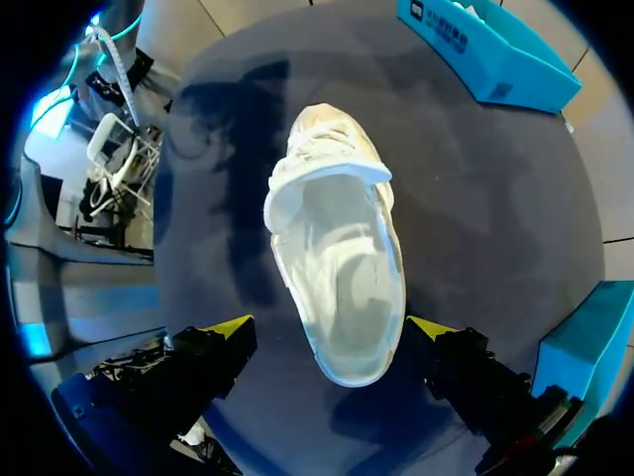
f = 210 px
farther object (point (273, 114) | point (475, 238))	point (273, 114)
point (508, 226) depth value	207 mm
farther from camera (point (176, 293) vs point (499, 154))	point (176, 293)
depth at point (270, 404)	239 mm
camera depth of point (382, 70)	255 mm
